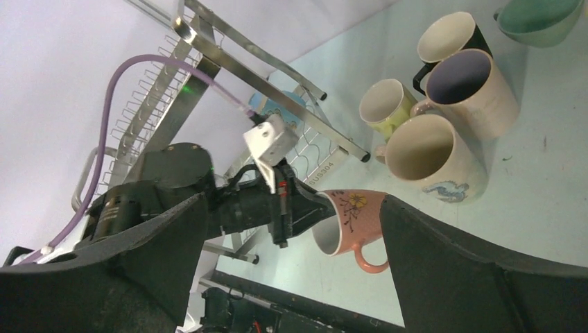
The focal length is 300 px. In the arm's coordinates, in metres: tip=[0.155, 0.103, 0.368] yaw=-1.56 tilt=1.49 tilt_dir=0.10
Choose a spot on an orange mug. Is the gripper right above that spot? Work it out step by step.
Orange mug: pixel (346, 232)
Going straight down, the gripper lands at: (512, 288)
Gap right in the image ≈ -0.100 m
Gap up in the image ≈ 0.053 m
Image right, in the arm's axes = (cos(yaw), sin(yaw)) = (cos(-1.56), sin(-1.56)) = (0.011, -1.000)
Image up, in the arm's axes = (-sin(yaw), cos(yaw)) = (1.000, 0.011)
Move = gap right × image right + gap up × image up = -0.100 × (0.011, -1.000) + 0.053 × (1.000, 0.011) = (0.052, 0.101) m
Target = tip + move = (0.155, 0.103) + (0.052, 0.101) = (0.207, 0.204) m
Length of the move = √(0.052² + 0.101²) = 0.114 m
Lined up (within 0.02 m)? 0.114 ≥ 0.02, so no
